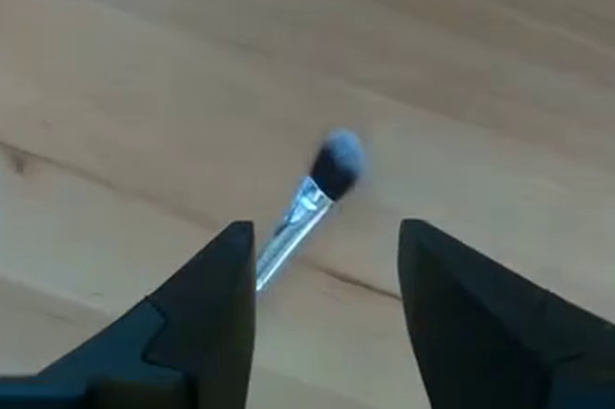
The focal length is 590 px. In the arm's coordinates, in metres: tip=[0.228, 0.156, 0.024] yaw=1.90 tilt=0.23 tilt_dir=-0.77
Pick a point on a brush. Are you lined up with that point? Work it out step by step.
Brush: pixel (341, 162)
Spot straight below the gripper: (357, 161)
Error right in the image ≈ -0.003 m
Error up in the image ≈ -0.001 m
Image right, in the arm's axes = (cos(yaw), sin(yaw)) = (cos(1.90), sin(1.90)) = (-0.323, 0.946)
Image up, in the arm's axes = (-sin(yaw), cos(yaw)) = (-0.946, -0.323)
Move = error right × image right + error up × image up = -0.003 × (-0.323, 0.946) + (-0.001) × (-0.946, -0.323) = (0.002, -0.003) m
New position = tip + move = (0.228, 0.156) + (0.002, -0.003) = (0.230, 0.153) m
Distance to move = √(0.002² + (-0.003)²) = 0.004 m
Lined up (within 0.02 m)? 0.004 < 0.02, so yes
